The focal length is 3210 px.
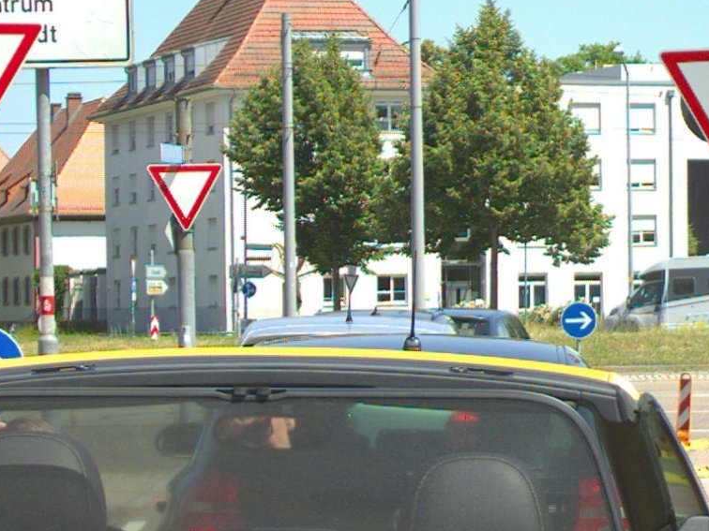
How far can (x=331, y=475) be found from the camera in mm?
4659

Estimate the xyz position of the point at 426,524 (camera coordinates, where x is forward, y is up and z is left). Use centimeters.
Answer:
(464, -37, -10)

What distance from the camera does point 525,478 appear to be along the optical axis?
4.64 meters

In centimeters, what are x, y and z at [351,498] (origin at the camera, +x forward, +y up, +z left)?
(465, -34, 0)

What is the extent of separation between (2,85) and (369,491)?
16981mm

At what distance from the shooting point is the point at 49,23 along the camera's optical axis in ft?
84.0

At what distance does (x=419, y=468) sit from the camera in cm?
466

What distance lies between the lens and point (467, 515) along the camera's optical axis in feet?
15.2

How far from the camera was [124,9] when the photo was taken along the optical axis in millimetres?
25658

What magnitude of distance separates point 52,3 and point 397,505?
2125 centimetres

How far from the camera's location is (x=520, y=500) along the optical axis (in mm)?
4614

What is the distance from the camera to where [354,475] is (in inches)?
183

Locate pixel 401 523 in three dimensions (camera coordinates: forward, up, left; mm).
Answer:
(4633, -372, -68)

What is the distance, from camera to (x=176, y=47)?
25.7 metres
